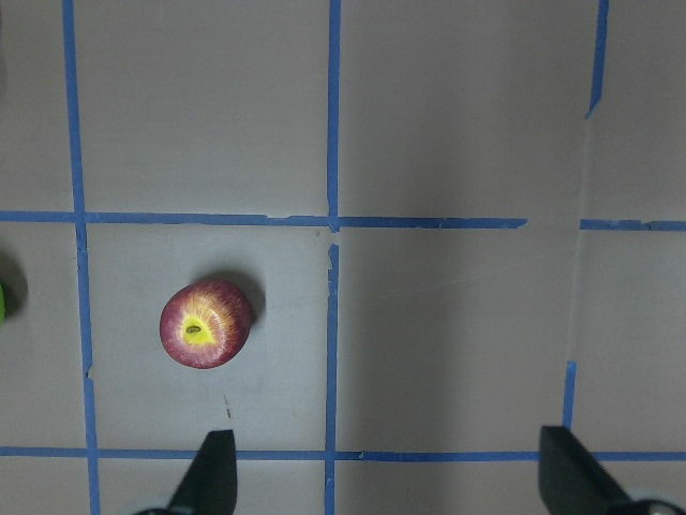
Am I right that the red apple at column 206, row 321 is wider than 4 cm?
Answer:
yes
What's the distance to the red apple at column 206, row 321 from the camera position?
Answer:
Approximately 422 mm.
